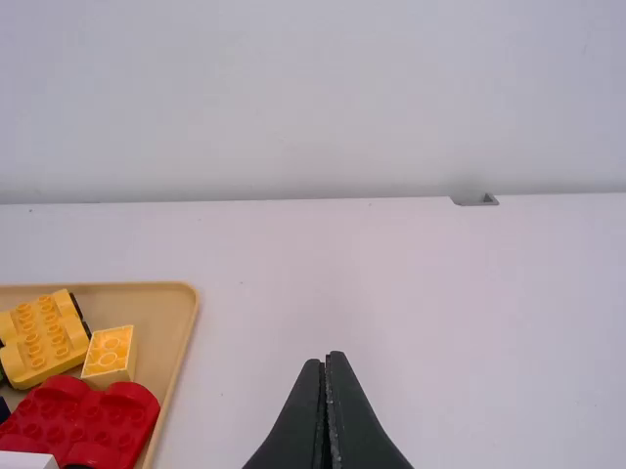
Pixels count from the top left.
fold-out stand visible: no
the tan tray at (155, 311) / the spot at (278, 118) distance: 30.6 centimeters
